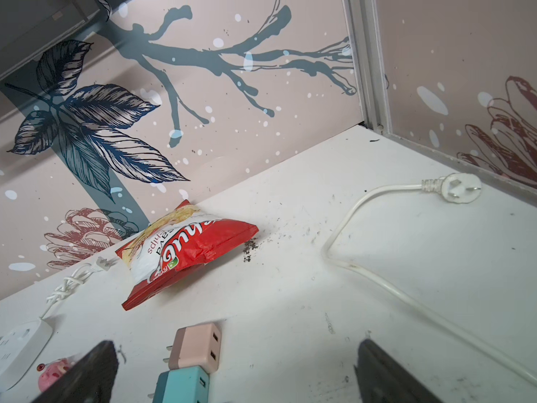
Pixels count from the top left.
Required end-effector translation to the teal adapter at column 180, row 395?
Left by 4.8 centimetres; down by 14.5 centimetres; forward by 6.3 centimetres.
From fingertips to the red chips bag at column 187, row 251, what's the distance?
22.4 centimetres.
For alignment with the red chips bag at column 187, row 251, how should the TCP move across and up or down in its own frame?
Left by 5.9 centimetres; down by 9.3 centimetres.
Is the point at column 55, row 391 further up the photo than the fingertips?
No.
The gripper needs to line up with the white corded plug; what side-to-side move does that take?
Right by 23.9 centimetres.
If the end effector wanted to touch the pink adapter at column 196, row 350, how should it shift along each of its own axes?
Left by 3.8 centimetres; down by 13.7 centimetres; forward by 9.7 centimetres.
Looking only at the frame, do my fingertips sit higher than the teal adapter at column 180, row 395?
Yes.
